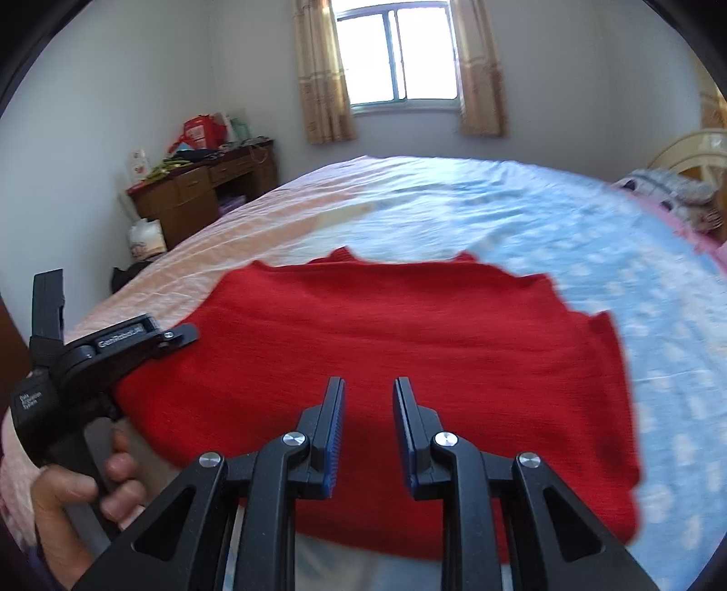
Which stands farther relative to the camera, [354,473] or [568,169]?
[568,169]

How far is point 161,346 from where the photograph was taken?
17.3cm

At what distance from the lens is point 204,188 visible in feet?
4.428

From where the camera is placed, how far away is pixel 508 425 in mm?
122

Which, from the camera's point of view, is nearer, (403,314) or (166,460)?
(166,460)

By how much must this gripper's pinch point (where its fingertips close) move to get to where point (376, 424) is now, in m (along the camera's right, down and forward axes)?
(0.005, 0.023, 0.012)

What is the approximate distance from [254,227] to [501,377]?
0.438m

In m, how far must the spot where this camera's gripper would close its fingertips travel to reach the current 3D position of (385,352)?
0.055

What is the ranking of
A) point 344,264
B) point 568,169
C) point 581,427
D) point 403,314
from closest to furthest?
1. point 581,427
2. point 403,314
3. point 344,264
4. point 568,169

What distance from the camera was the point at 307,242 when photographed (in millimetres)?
387

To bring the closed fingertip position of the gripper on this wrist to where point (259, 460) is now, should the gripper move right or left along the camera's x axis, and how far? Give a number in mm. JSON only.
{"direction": "left", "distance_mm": 30}

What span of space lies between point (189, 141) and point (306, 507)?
2.283 metres

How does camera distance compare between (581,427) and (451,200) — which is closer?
(581,427)

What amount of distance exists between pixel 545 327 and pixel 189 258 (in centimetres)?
45.5

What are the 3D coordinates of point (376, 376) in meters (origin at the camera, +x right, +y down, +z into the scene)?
(0.007, 0.038, 0.165)

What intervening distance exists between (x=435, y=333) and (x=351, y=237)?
23.5 cm

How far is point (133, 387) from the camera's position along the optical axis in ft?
0.524

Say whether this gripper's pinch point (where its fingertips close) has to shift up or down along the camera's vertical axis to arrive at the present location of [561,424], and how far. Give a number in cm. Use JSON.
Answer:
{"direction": "down", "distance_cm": 2.3}

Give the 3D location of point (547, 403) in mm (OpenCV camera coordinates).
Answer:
(103, 51, 128)

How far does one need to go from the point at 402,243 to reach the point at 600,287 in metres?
0.258

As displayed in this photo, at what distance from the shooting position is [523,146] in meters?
1.410

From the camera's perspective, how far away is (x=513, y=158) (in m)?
1.490

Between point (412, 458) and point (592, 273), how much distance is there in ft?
1.101

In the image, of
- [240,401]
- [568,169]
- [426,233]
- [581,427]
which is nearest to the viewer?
[581,427]

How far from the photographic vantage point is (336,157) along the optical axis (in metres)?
1.875

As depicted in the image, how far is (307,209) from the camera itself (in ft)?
1.638

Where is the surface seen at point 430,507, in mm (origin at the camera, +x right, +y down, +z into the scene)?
(30, 90, 104)
